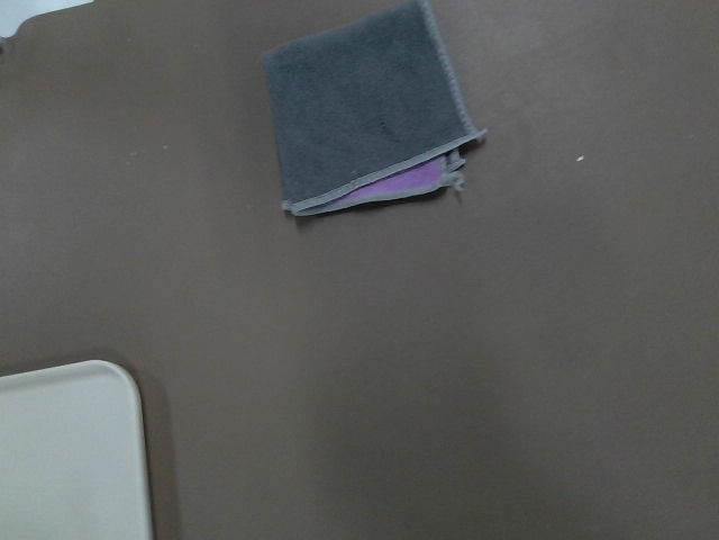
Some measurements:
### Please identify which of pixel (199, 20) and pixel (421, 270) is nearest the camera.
pixel (421, 270)

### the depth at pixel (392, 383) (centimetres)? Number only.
33.1

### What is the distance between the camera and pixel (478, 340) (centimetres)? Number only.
32.1

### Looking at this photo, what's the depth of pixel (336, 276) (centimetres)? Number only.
34.7

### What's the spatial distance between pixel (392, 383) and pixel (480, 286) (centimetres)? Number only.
8.3

